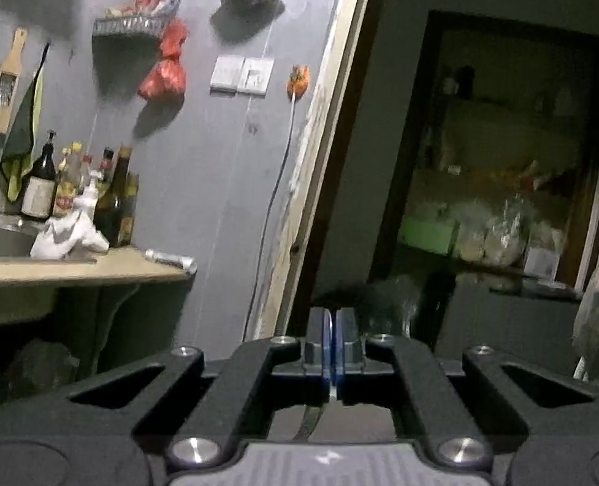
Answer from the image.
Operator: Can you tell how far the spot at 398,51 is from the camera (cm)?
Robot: 203.4
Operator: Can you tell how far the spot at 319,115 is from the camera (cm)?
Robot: 99.9
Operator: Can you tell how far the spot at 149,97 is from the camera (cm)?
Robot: 115.0
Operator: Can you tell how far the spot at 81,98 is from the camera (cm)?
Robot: 123.4
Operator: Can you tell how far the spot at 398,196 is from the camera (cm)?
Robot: 208.6
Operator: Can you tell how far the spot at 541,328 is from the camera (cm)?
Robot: 109.6
